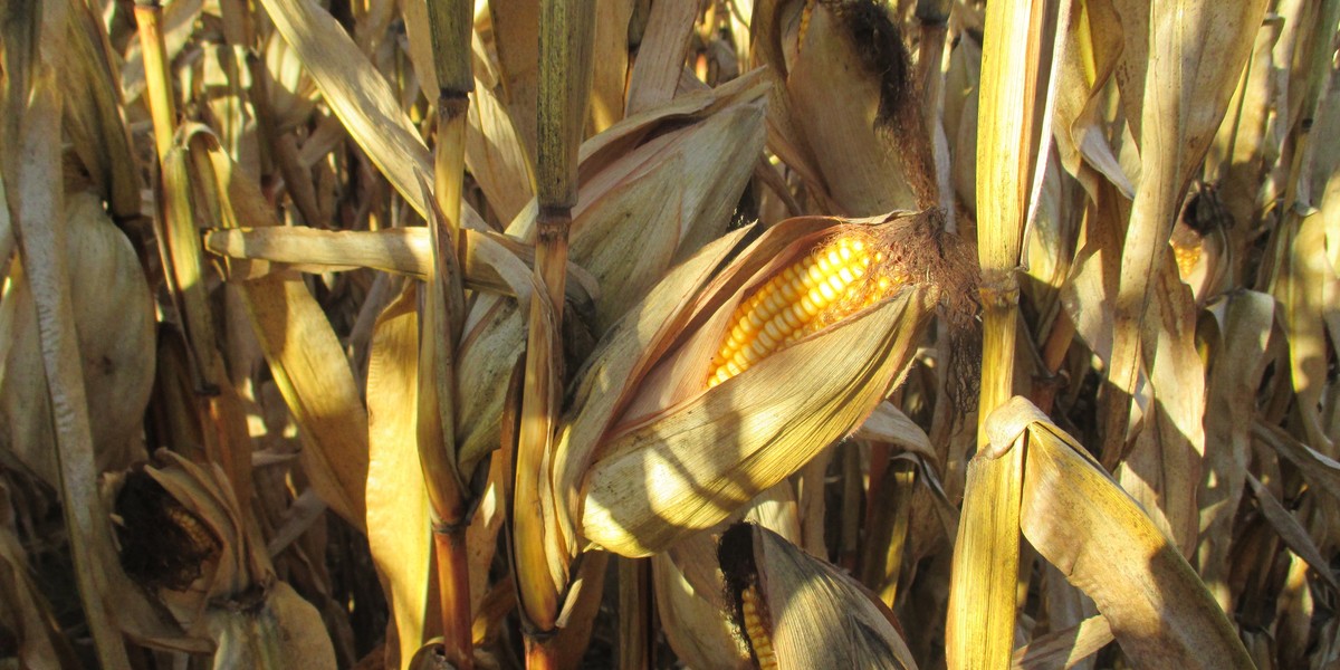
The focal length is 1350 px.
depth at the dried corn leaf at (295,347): 82.4 centimetres
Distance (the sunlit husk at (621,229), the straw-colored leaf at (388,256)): 11.9 centimetres
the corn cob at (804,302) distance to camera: 63.8 centimetres
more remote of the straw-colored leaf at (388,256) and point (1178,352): point (1178,352)
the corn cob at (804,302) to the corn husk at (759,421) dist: 6.8 centimetres
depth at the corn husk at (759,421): 60.5 centimetres
